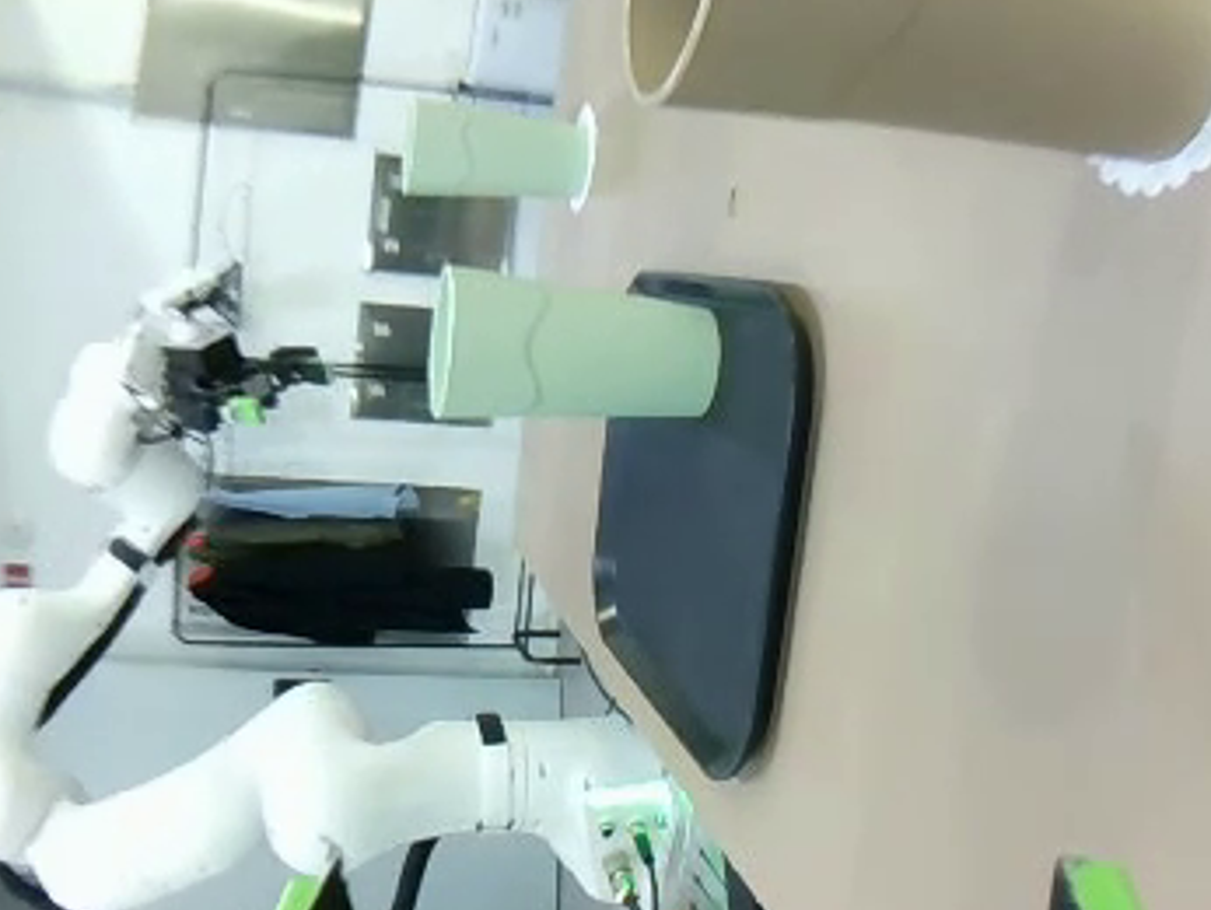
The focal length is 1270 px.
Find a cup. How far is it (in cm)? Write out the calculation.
Pixel: (519, 351)
Endpoints: (574, 288), (574, 414)
Apparent span = 414 - 288 = 126 px
Actual span ~ 7.1 cm
Distance = focal length * actual span / apparent span = 1270 * 7.1 / 126 = 71.6 cm
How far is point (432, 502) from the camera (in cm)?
451.1
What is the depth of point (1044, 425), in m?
0.42
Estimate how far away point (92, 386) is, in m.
1.18
